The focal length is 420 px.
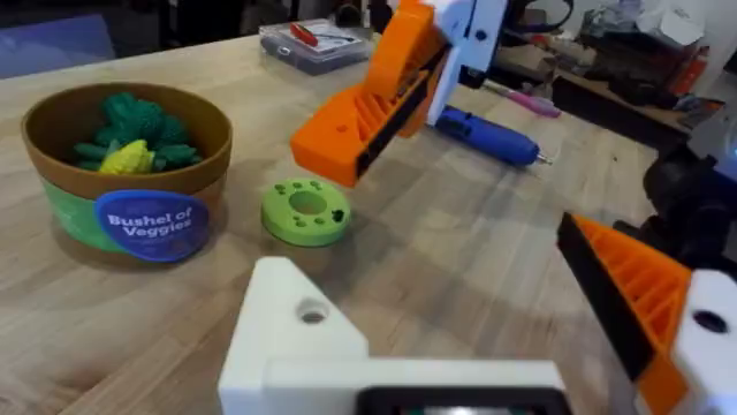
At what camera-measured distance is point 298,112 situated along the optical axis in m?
0.60

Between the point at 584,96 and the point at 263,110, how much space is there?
161.7cm

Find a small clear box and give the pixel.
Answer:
[302,55]

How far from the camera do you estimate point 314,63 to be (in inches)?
27.87

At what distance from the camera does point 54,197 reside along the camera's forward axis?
0.922 feet

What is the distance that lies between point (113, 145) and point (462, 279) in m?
0.32

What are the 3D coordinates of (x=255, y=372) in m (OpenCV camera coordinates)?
(-0.024, 0.035, 0.091)

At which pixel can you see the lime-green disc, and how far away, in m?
(306, 212), 0.427 m

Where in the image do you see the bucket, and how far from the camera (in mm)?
(137, 219), 286 mm

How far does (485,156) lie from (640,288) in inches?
21.09

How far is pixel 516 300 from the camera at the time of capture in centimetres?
40.8

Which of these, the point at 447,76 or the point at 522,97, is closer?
the point at 447,76

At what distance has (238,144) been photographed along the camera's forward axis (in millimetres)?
501

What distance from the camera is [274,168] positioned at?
480mm

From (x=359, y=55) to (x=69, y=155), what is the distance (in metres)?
0.60

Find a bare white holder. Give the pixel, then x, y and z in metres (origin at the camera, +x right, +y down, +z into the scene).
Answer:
[288,345], at (-0.018, 0.032, 0.099)

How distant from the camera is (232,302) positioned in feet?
1.07

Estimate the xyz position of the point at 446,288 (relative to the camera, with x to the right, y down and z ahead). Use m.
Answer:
(0.077, 0.073, 0.396)

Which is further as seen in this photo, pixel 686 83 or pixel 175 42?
pixel 175 42

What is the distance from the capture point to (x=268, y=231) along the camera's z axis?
15.61 inches

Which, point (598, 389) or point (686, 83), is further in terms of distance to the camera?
point (686, 83)
